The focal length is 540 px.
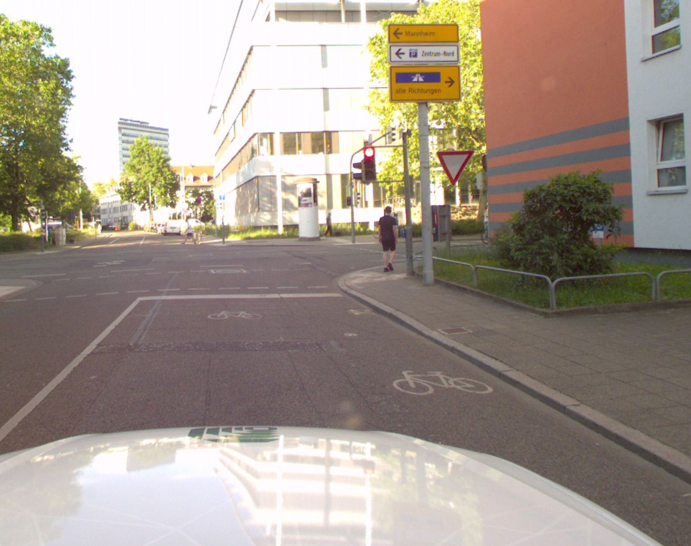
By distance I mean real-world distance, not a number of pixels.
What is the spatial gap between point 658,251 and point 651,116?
2792mm

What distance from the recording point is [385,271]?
15.6m

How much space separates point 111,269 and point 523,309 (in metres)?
13.7

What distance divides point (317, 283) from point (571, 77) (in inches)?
317

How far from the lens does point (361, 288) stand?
12.2 metres

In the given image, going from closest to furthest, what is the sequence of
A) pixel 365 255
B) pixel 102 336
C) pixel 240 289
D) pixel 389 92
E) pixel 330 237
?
pixel 102 336, pixel 389 92, pixel 240 289, pixel 365 255, pixel 330 237

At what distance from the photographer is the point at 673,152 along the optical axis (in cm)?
1286

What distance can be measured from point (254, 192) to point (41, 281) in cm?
3389

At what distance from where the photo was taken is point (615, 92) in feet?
44.1

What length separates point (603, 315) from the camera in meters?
8.44

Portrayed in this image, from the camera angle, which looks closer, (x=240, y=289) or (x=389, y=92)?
(x=389, y=92)

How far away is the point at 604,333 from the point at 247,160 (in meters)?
48.8

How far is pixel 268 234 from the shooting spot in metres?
40.3

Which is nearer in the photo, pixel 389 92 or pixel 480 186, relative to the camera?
pixel 389 92

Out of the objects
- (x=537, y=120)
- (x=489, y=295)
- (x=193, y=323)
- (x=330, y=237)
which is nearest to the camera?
(x=193, y=323)

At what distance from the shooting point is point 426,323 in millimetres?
8440

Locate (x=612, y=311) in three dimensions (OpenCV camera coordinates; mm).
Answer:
(3515, 474, 8619)

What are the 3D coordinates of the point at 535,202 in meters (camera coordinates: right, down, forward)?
(3.05, -1.22, 10.05)

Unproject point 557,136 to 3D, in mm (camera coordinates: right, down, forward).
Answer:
(5233, -3550, 15374)

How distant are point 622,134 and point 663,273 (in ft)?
14.6

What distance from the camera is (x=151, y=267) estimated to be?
59.2 ft

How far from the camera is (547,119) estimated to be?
15.6 metres

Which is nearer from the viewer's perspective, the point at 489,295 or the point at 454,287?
the point at 489,295
